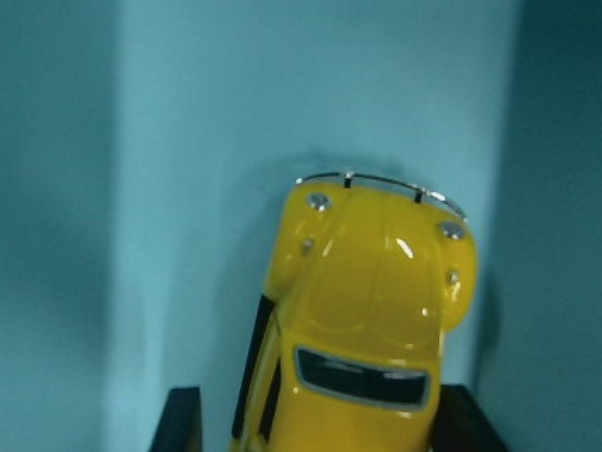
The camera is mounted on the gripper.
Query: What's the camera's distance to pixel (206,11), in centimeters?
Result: 15.9 centimeters.
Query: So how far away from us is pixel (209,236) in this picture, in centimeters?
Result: 17.1 centimeters.
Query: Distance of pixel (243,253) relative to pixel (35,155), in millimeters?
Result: 59 millimeters.
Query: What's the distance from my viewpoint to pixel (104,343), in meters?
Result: 0.176 meters.
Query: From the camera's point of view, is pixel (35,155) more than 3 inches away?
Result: Yes.
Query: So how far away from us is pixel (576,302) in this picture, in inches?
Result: 7.0 inches.
